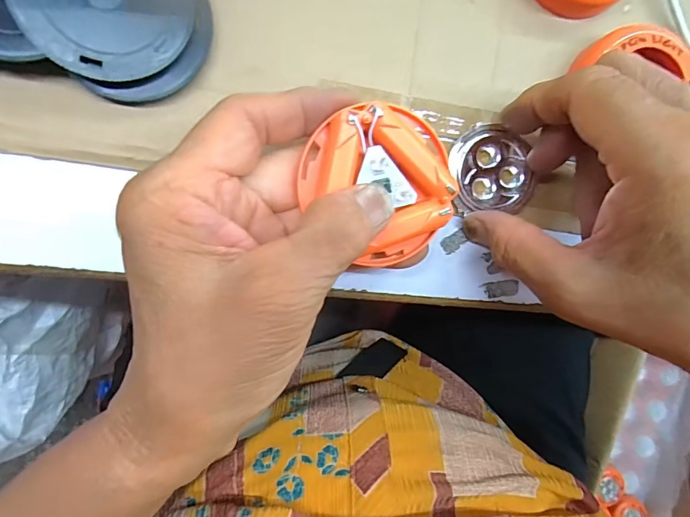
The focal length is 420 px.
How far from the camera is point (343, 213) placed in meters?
0.13

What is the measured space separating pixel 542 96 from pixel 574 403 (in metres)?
0.30

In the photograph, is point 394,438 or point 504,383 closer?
point 394,438

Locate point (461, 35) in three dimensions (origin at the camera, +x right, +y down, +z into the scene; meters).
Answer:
(0.058, -0.112, 0.210)

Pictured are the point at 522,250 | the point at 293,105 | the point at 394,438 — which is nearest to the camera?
the point at 293,105

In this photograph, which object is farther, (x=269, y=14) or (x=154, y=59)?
(x=269, y=14)

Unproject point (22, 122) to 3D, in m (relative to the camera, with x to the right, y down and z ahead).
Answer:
(-0.139, -0.059, 0.180)

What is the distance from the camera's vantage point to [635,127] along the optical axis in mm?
139

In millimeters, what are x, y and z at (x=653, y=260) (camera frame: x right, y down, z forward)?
(106, 1, 144)

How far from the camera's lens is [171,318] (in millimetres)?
125

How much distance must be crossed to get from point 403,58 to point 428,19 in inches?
0.88

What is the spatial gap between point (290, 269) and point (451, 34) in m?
0.16

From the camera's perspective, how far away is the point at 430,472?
0.24m

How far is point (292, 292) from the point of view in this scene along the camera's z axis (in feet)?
0.40

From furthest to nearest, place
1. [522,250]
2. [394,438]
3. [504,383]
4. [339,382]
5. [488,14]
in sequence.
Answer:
1. [504,383]
2. [339,382]
3. [394,438]
4. [488,14]
5. [522,250]

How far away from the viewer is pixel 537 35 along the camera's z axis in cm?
21.6

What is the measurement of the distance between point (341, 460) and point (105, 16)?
0.779ft

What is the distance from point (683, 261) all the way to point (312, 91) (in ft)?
0.47

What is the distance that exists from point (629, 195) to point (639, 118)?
25 millimetres

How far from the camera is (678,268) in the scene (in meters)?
0.14

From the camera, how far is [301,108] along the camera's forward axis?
16.1 centimetres

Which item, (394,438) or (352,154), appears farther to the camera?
(394,438)

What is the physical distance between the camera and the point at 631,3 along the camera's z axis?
0.721 feet
